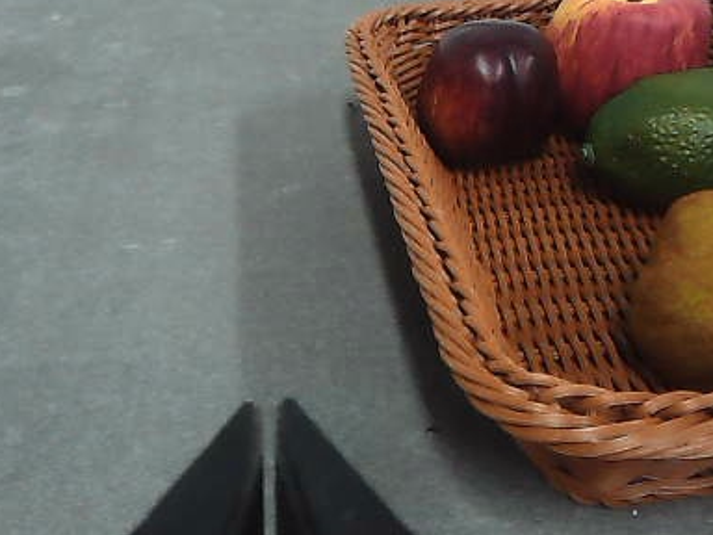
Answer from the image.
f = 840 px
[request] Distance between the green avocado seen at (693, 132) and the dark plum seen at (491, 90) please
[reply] 7.8 centimeters.
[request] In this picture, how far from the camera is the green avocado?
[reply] 31.8 centimeters.
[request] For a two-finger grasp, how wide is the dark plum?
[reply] 6.0 centimeters.
